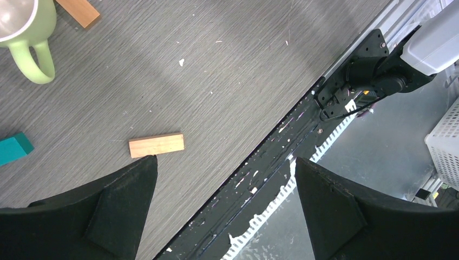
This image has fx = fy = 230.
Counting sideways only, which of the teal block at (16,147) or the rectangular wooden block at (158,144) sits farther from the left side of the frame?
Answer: the rectangular wooden block
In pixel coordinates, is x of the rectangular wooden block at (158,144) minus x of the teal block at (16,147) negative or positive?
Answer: positive
